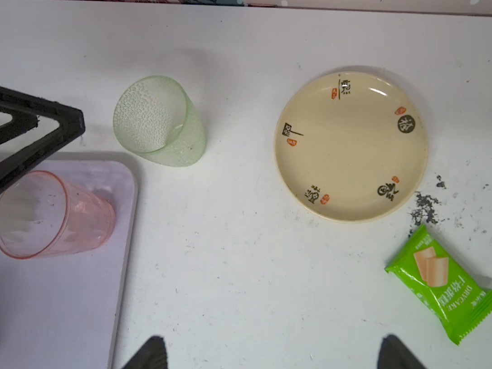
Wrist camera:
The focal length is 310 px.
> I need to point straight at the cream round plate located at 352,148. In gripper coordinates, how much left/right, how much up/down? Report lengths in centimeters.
The alignment correction needed for the cream round plate located at 352,148 in the gripper frame is 8.6 centimeters right and 3.3 centimeters down.
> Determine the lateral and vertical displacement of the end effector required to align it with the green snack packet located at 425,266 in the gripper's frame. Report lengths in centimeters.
To center the green snack packet located at 425,266 on the tool axis, the gripper moves 13.6 centimeters right and 10.2 centimeters down.
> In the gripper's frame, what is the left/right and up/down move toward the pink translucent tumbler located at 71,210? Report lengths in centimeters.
In the gripper's own frame, pointing the fingers straight at the pink translucent tumbler located at 71,210 calls for a shift of 17.4 centimeters left and 5.8 centimeters down.
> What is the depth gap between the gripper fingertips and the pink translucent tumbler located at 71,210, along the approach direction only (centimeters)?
16.6 centimeters in the pointing direction.
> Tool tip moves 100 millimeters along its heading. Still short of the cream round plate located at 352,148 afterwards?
Yep
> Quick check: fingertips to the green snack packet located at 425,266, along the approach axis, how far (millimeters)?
The green snack packet located at 425,266: 145 millimeters.
